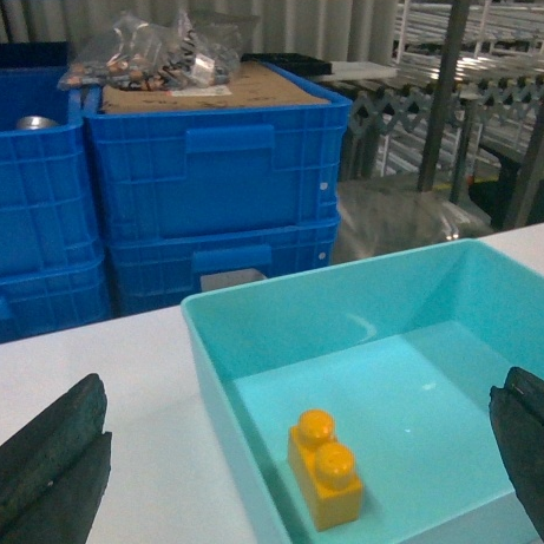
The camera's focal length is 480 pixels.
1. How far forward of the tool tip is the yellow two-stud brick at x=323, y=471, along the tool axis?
12.0 centimetres
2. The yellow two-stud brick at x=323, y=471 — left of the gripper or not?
no
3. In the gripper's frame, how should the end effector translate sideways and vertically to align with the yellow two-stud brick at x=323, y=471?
3.0 centimetres right / 19.2 centimetres down
